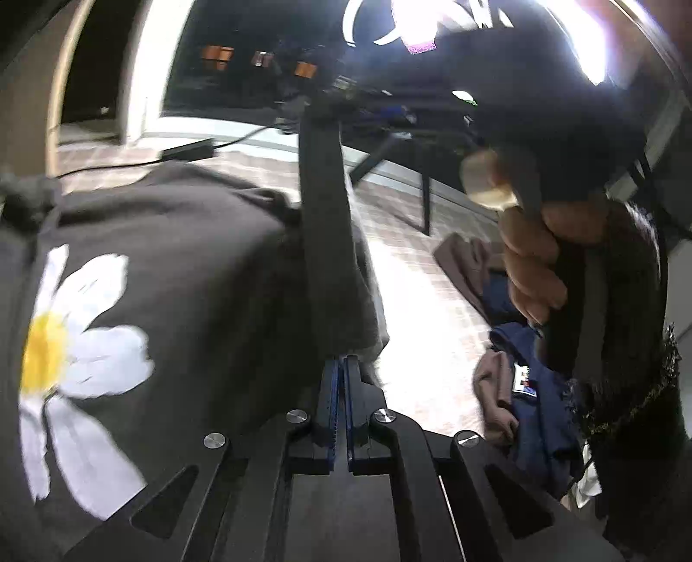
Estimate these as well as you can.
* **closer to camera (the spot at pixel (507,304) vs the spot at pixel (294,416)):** the spot at pixel (294,416)
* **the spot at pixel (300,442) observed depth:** 2.6 inches
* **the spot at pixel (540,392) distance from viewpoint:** 7.6 inches
